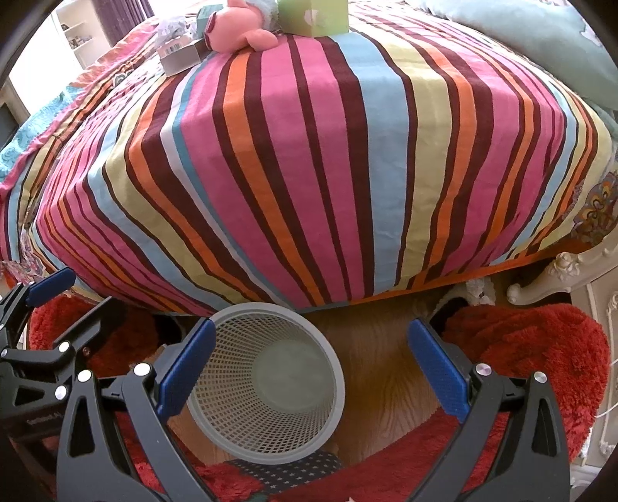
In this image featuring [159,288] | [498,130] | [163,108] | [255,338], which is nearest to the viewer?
[498,130]

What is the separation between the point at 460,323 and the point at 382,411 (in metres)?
0.272

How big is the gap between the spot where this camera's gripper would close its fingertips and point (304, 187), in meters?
0.104

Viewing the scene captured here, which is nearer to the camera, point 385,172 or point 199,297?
point 385,172

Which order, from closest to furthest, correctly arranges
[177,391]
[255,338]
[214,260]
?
[177,391] < [214,260] < [255,338]

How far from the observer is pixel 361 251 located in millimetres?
259

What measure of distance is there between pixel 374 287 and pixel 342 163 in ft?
0.711

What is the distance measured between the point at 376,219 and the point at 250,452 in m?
0.356

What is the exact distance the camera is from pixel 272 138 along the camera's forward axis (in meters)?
0.149

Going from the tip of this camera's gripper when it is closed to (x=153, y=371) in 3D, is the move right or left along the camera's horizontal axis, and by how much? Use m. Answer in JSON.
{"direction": "left", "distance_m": 0.057}

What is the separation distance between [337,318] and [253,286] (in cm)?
27.1

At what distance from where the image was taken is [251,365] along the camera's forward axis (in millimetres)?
453

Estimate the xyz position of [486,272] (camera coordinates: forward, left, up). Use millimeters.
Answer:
(331, -298, -31)

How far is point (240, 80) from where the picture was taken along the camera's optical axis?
0.147 m

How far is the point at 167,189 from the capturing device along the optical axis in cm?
17.2

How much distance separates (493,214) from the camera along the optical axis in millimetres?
209

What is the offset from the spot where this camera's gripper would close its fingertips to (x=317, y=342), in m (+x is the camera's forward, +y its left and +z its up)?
(0.172, -0.004, -0.081)

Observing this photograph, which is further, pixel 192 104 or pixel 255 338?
pixel 255 338

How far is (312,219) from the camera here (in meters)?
0.214

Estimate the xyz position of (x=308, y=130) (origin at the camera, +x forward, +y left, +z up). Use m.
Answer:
(0.146, 0.003, 0.083)

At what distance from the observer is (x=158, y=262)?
0.252 m

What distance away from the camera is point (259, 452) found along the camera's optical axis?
0.251m

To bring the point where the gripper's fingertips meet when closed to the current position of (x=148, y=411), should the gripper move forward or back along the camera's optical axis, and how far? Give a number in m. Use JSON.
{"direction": "back", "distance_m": 0.086}

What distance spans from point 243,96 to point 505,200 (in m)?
0.268

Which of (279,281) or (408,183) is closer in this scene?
(408,183)

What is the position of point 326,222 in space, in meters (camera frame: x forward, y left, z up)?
(0.217, -0.012, 0.029)

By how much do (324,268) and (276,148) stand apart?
16.3cm
